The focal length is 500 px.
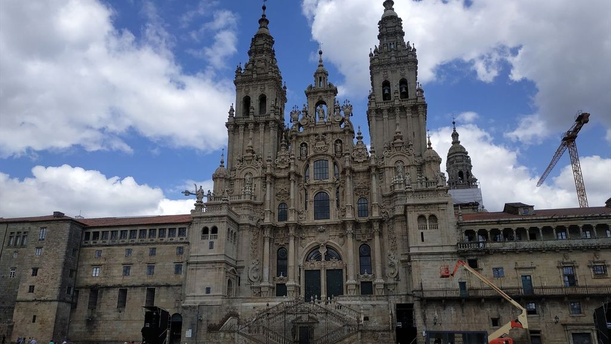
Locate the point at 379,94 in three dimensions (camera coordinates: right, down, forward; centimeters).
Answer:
(894, -938, 5969)

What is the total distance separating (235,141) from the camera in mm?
61250

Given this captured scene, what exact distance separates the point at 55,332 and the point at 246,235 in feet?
70.7

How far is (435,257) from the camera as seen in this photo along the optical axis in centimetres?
4578

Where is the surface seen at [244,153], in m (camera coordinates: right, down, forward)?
(-7.40, -2.20, 59.97)

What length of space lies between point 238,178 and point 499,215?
28755 millimetres

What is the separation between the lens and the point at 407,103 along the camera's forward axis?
57.9 metres

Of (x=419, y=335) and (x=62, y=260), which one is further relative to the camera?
(x=62, y=260)

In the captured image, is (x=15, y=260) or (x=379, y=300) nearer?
(x=379, y=300)

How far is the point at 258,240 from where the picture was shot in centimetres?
5491

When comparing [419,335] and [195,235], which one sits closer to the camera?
[419,335]

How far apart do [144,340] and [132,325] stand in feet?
73.4

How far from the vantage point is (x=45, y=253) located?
53.5 metres

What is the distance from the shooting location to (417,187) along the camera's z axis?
51.7m

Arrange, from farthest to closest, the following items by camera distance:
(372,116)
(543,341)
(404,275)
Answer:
(372,116) → (404,275) → (543,341)

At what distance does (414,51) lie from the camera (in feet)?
202

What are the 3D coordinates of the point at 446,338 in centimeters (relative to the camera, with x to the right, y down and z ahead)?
(1039, 1229, 3666)

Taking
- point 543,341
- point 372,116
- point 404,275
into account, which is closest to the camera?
point 543,341

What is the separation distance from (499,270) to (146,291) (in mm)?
35791

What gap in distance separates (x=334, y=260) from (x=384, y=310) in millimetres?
10868

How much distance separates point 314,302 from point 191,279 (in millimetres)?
12923

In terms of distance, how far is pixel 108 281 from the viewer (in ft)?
178

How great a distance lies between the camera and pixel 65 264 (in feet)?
174
